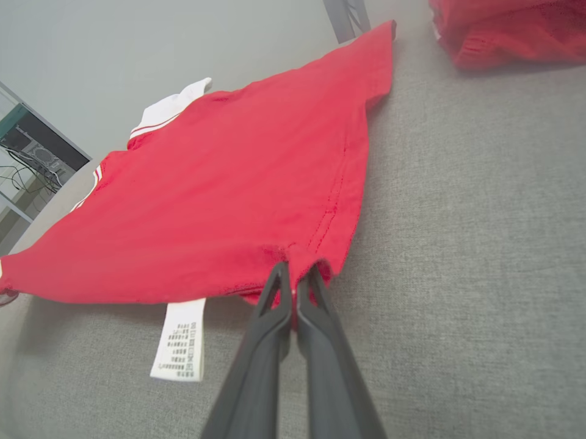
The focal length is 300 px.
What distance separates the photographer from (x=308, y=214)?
7.02 inches

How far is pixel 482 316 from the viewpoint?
0.404ft

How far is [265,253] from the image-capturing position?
143 millimetres

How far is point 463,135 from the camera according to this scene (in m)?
0.18

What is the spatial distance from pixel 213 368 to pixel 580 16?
28.6 cm

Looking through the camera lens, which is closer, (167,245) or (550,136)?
(550,136)

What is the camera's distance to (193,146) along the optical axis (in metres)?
0.34

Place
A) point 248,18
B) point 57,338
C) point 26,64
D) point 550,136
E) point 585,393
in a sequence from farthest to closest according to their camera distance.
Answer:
point 26,64, point 248,18, point 57,338, point 550,136, point 585,393

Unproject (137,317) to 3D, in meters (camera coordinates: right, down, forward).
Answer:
(-0.121, 0.076, 0.227)

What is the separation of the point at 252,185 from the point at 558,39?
0.21 meters

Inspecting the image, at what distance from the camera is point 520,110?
0.17 metres

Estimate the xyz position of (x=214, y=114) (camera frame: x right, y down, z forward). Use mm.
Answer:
(-97, -127, 377)

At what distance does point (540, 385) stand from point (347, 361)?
9.2 cm

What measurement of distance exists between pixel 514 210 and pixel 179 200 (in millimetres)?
236

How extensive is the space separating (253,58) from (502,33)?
64.7 cm

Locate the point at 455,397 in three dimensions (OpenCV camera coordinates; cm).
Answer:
(6.3, 7.0, 11.2)

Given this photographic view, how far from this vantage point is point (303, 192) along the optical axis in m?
0.20

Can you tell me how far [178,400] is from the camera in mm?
169

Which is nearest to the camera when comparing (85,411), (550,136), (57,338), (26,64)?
(550,136)

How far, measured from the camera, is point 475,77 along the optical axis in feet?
0.68

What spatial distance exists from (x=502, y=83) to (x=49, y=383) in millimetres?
415

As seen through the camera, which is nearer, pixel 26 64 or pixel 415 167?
pixel 415 167
